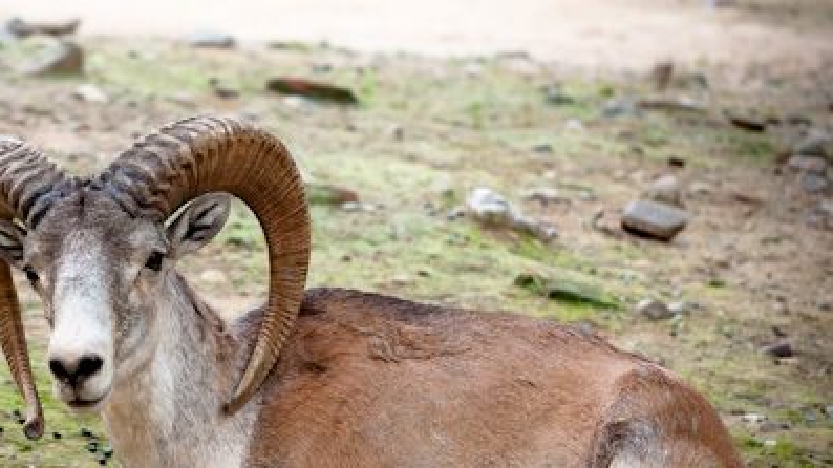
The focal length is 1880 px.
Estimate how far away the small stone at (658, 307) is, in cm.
1471.1
